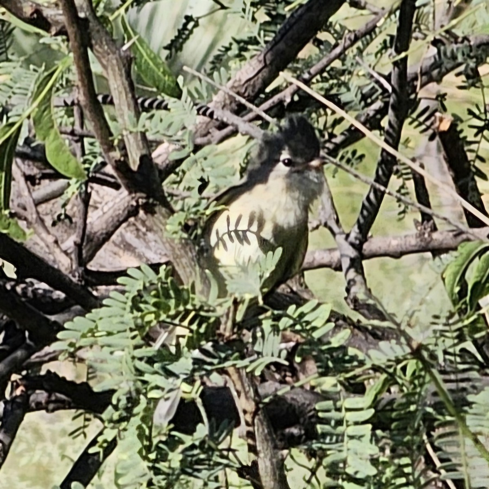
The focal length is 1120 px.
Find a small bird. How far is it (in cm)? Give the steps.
Pixel: (268, 206)
Edges: (224, 293), (310, 124)
Apparent size = √((310 - 224)² + (293 - 124)²) = 190 px
True size ≈ 7.0 cm
Distance from the camera = focal length × true size / apparent size = 1120 × 7.0 / 190 = 41.3 cm
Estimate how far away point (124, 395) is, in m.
0.284
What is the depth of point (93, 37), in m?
0.277
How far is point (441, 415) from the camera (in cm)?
28.1
